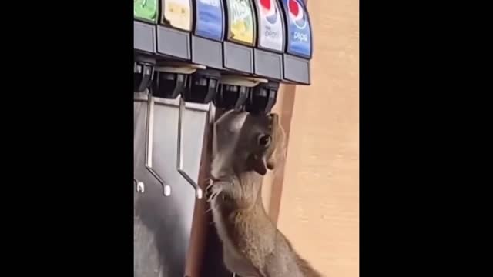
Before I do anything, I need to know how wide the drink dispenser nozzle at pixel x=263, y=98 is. Best guess: 0.04 m.
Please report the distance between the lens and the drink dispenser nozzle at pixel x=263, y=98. It's roughly 2.00 m from the lens.
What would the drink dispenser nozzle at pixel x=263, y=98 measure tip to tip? It measures roughly 0.06 m.
